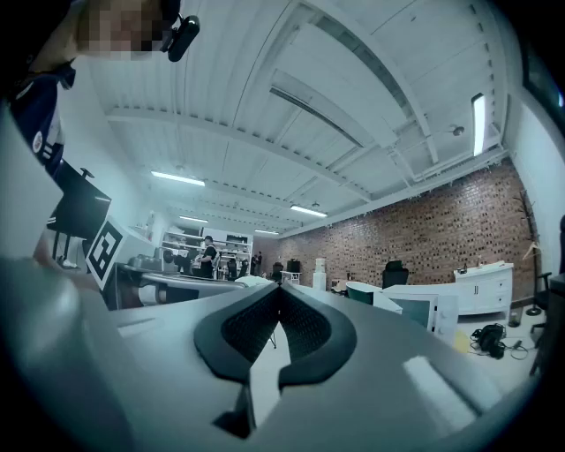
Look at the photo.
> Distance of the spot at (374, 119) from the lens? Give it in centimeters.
In camera coordinates, the spot at (374, 119) has a depth of 108.2 cm.
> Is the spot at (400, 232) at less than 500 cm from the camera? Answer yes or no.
Yes
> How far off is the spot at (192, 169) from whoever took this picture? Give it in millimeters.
The camera sees the spot at (192, 169) at a depth of 2578 mm.
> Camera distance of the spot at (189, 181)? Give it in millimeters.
The distance from the camera to the spot at (189, 181) is 2352 mm.
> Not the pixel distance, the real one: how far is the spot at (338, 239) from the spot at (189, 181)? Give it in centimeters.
A straight line from the spot at (338, 239) to the spot at (189, 181) would be 422.6 cm long.
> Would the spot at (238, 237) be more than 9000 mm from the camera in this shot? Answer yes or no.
No
